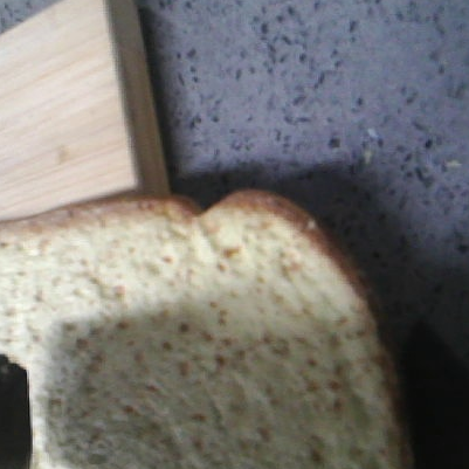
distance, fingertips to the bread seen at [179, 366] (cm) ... 0.9
